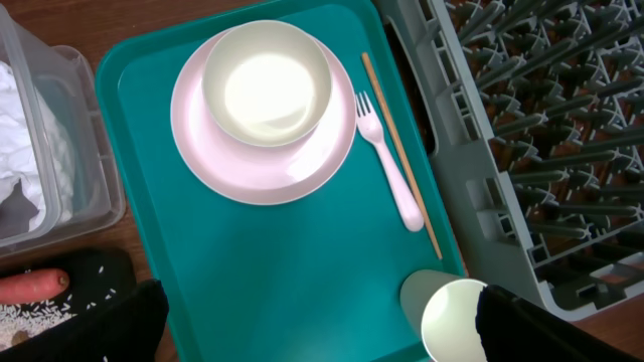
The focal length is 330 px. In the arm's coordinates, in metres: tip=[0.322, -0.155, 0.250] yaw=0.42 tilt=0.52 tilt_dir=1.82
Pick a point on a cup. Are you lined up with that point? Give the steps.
Cup: at (439, 295)
Going straight down, the gripper lands at: (298, 228)
Gap right in the picture ~ 0.116 m
Gap up in the picture ~ -0.050 m
Picture right, in the arm's axes = (cos(yaw), sin(yaw)) = (cos(0.42), sin(0.42)) = (0.913, 0.408)
Picture up, in the arm's axes = (-sin(yaw), cos(yaw)) = (-0.408, 0.913)
Move = gap right * picture right + gap up * picture up = 0.116 * (0.913, 0.408) + (-0.050) * (-0.408, 0.913) = (0.126, 0.002) m
Goal = tip + move = (0.322, -0.155) + (0.126, 0.002) = (0.448, -0.153) m
Distance to move = sqrt(0.126**2 + 0.002**2) = 0.126 m
Lined up (within 0.02 m)? 0.126 >= 0.02, so no
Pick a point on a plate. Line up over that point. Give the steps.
Plate: at (258, 175)
Going straight down, the gripper lands at: (298, 228)
Gap right in the picture ~ -0.042 m
Gap up in the picture ~ 0.055 m
Picture right, in the arm's axes = (cos(yaw), sin(yaw)) = (cos(0.42), sin(0.42)) = (0.913, 0.408)
Picture up, in the arm's axes = (-sin(yaw), cos(yaw)) = (-0.408, 0.913)
Move = gap right * picture right + gap up * picture up = -0.042 * (0.913, 0.408) + 0.055 * (-0.408, 0.913) = (-0.061, 0.033) m
Goal = tip + move = (0.322, -0.155) + (-0.061, 0.033) = (0.261, -0.122) m
Distance to move = sqrt((-0.061)**2 + 0.033**2) = 0.069 m
Lined up to begin with (within 0.02 m)? 0.069 >= 0.02, so no
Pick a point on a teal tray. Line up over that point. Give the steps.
Teal tray: at (283, 275)
Going straight down, the gripper lands at: (298, 228)
Gap right in the picture ~ -0.015 m
Gap up in the picture ~ -0.049 m
Picture right, in the arm's axes = (cos(yaw), sin(yaw)) = (cos(0.42), sin(0.42)) = (0.913, 0.408)
Picture up, in the arm's axes = (-sin(yaw), cos(yaw)) = (-0.408, 0.913)
Move = gap right * picture right + gap up * picture up = -0.015 * (0.913, 0.408) + (-0.049) * (-0.408, 0.913) = (0.006, -0.051) m
Goal = tip + move = (0.322, -0.155) + (0.006, -0.051) = (0.328, -0.206) m
Distance to move = sqrt(0.006**2 + (-0.051)**2) = 0.051 m
Lined up to begin with (within 0.02 m)? 0.051 >= 0.02, so no
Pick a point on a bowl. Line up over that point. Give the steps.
Bowl: at (267, 71)
Going straight down, the gripper lands at: (298, 228)
Gap right in the picture ~ -0.035 m
Gap up in the picture ~ 0.165 m
Picture right, in the arm's axes = (cos(yaw), sin(yaw)) = (cos(0.42), sin(0.42)) = (0.913, 0.408)
Picture up, in the arm's axes = (-sin(yaw), cos(yaw)) = (-0.408, 0.913)
Move = gap right * picture right + gap up * picture up = -0.035 * (0.913, 0.408) + 0.165 * (-0.408, 0.913) = (-0.099, 0.136) m
Goal = tip + move = (0.322, -0.155) + (-0.099, 0.136) = (0.223, -0.019) m
Distance to move = sqrt((-0.099)**2 + 0.136**2) = 0.168 m
Lined up to begin with (within 0.02 m)? 0.168 >= 0.02, so no
